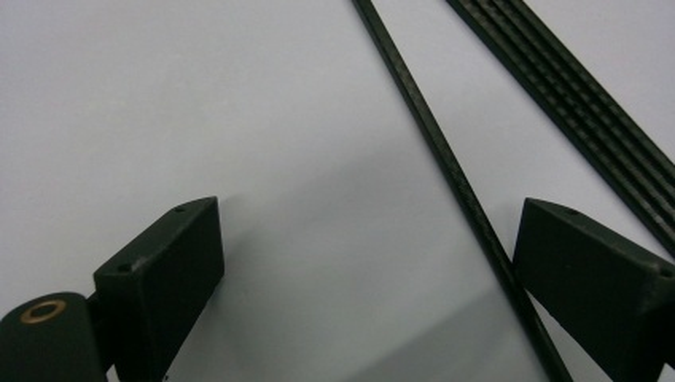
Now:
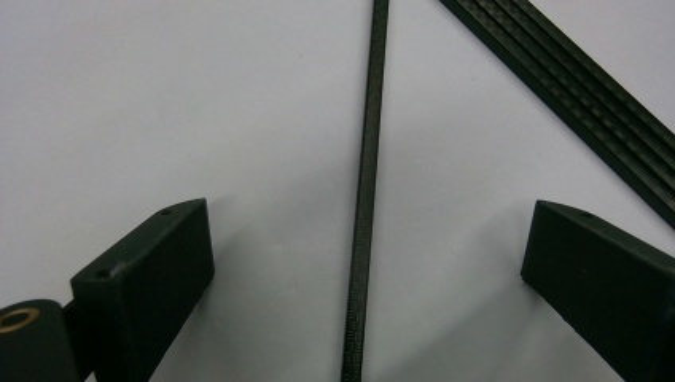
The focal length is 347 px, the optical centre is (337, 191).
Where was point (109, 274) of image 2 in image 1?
on the gripper
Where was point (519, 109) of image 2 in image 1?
out of view
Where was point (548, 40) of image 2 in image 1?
moved
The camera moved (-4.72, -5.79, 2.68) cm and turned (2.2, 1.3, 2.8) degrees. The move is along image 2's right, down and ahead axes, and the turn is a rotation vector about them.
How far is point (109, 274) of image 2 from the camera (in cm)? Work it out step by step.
In image 1: it moves with the camera, so can't triangulate
Depth by eye ≈ 5.7 cm
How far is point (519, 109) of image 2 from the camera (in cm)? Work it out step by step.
In image 1: out of view, so can't triangulate
Depth by eye ≈ 11.9 cm
